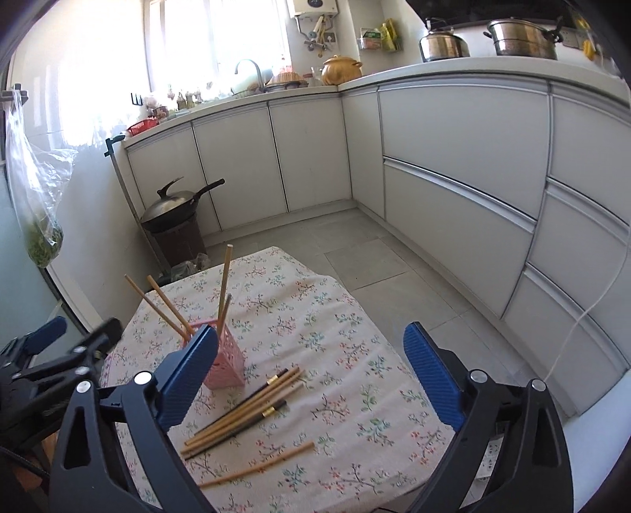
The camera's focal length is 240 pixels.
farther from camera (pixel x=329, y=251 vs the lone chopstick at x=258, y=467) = pixel x=329, y=251
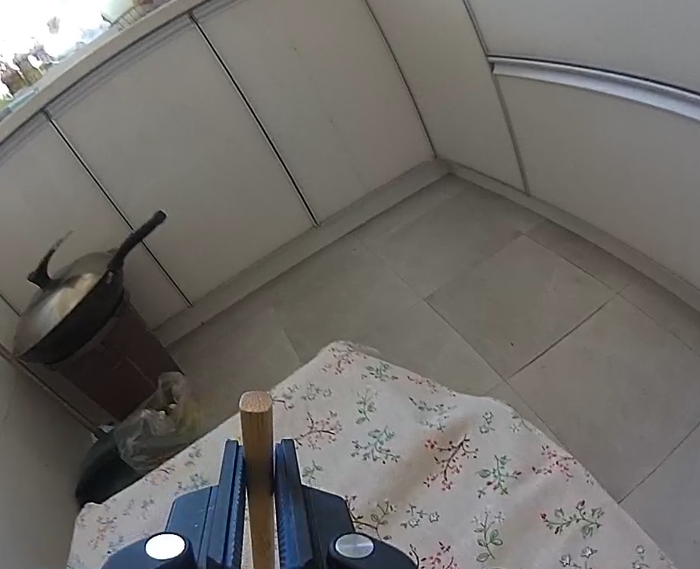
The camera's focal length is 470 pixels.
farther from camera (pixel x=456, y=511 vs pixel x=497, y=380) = pixel x=497, y=380
